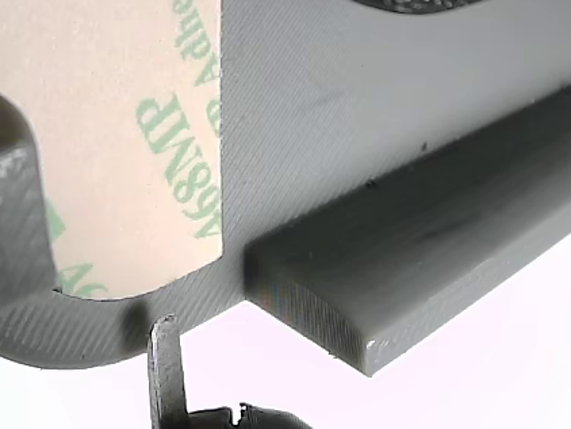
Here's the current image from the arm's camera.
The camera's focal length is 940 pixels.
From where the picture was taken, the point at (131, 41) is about 9.0 cm away.
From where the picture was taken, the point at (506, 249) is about 12.5 cm away.
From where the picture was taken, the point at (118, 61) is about 9.0 cm away.
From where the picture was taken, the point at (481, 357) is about 30.9 cm away.
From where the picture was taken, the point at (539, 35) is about 15.1 cm away.
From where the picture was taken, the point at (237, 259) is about 11.7 cm away.
